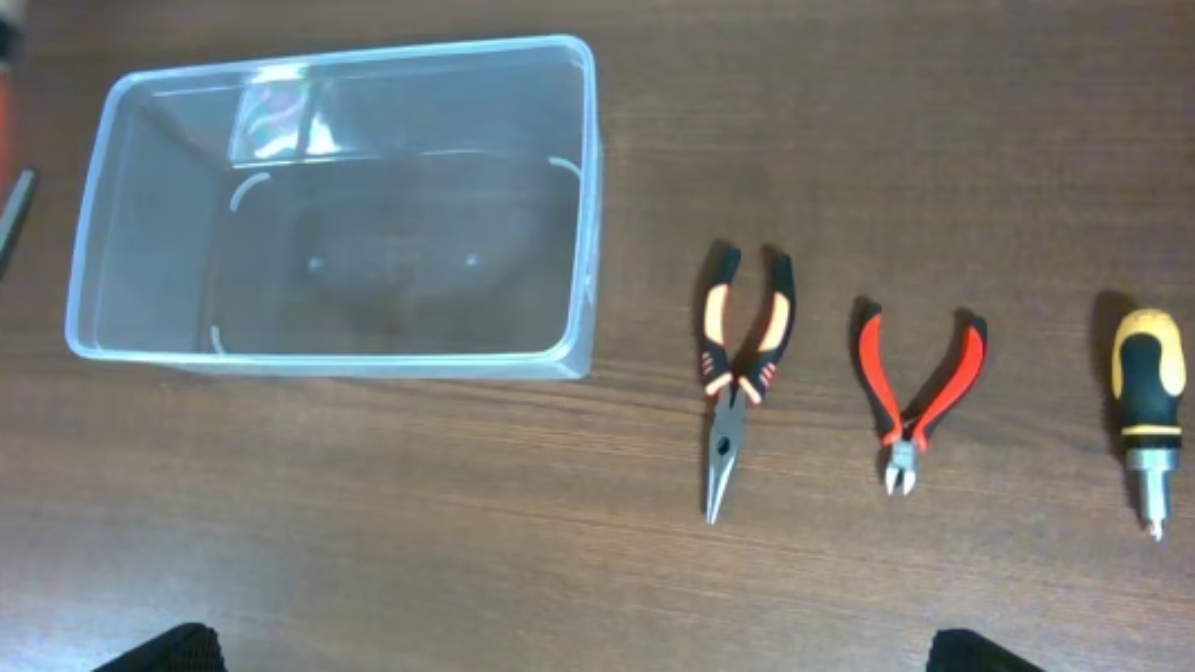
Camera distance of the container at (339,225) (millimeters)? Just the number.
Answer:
524
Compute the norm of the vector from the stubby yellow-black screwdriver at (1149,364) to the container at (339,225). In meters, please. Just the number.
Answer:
0.50
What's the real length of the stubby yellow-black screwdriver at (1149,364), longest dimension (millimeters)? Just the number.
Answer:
118
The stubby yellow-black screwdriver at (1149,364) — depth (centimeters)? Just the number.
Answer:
38
